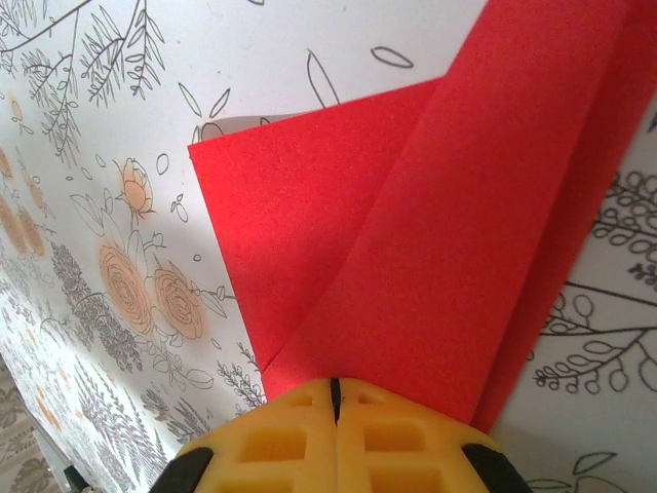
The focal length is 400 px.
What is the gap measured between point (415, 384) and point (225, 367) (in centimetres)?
7.2

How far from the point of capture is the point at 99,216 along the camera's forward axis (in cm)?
15.0

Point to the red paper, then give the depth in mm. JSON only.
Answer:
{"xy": [411, 205], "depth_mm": 66}

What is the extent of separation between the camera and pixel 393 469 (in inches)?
2.28

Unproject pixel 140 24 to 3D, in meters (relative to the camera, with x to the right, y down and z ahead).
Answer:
(-0.045, -0.052, 0.093)

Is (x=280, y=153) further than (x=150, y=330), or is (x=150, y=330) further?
(x=150, y=330)

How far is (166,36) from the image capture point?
0.089 m

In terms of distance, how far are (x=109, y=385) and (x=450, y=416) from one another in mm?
226

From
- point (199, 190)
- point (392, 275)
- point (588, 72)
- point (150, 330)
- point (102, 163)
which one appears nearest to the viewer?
point (588, 72)

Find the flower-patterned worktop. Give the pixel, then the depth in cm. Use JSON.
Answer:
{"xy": [93, 154], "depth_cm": 13.4}

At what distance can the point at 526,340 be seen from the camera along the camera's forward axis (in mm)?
61

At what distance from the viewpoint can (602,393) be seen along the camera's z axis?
0.057m

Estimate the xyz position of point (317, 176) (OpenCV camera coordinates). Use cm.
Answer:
(-0.3, -1.3, 7.6)

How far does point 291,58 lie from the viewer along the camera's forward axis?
0.070 meters

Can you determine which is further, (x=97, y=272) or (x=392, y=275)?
(x=97, y=272)

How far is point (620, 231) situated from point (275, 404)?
0.208 ft

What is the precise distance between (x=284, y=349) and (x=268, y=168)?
0.045m

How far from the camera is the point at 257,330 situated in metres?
0.108

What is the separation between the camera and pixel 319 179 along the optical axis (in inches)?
3.01
